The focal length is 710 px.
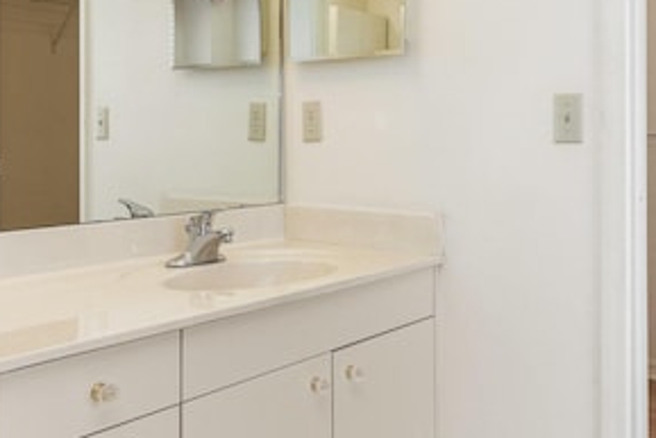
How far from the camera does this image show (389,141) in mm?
1935

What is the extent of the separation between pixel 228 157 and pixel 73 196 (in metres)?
0.46

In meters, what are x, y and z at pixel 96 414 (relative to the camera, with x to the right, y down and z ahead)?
(-0.35, 0.29, 1.20)

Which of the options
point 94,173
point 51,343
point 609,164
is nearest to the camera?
point 51,343

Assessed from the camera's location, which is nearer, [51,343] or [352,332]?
[51,343]

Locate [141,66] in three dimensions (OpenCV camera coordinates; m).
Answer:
(-0.47, -0.40, 1.91)

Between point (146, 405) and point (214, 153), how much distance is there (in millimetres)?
955

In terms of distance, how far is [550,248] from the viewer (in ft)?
5.39

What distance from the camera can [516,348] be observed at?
1729 mm

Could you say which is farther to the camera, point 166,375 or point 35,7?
point 35,7

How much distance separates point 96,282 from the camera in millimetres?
1650

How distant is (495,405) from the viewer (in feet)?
5.83

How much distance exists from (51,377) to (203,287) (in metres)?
0.70

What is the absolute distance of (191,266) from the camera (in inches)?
71.4

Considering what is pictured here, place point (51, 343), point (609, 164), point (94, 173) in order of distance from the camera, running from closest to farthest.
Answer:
point (51, 343), point (609, 164), point (94, 173)

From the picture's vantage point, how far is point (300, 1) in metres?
2.07

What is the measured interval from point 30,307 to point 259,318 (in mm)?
408

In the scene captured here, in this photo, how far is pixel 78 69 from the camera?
1.79 metres

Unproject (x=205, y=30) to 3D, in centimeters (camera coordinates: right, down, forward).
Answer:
(-34, -54, 204)

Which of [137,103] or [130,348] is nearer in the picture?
[130,348]

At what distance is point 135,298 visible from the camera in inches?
57.4

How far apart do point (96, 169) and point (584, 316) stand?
1.22 m

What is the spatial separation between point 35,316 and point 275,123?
1.01 metres
